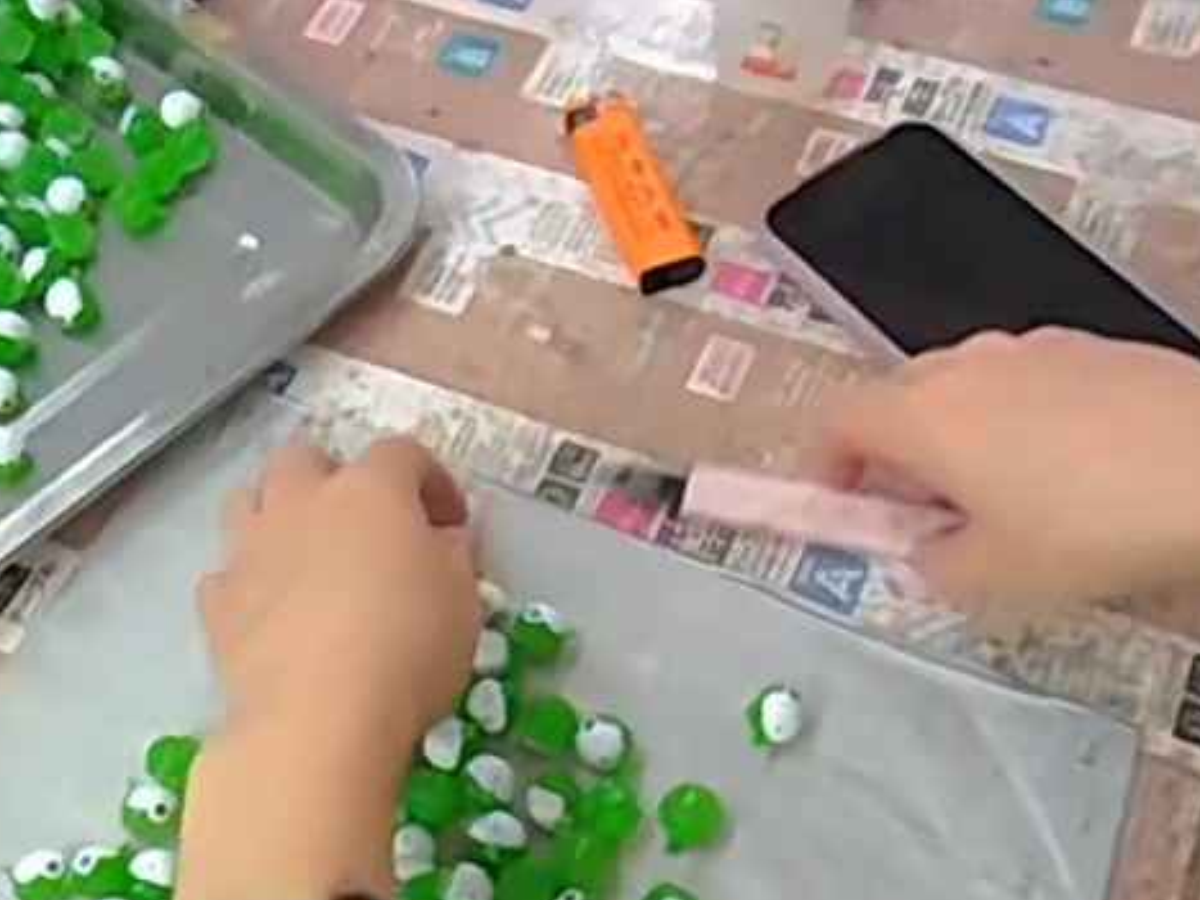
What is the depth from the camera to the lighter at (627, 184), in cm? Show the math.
Edge pixels: (580, 101), (680, 289)
Physical size across the line of sight ~ 7.1 cm
Size in the image = sqrt((680 - 580)**2 + (289 - 101)**2) = 213 px
Focal length ~ 1530 px
Distance = focal length * physical size / size in the image = 1530 * 7.1 / 213 = 51.0 cm
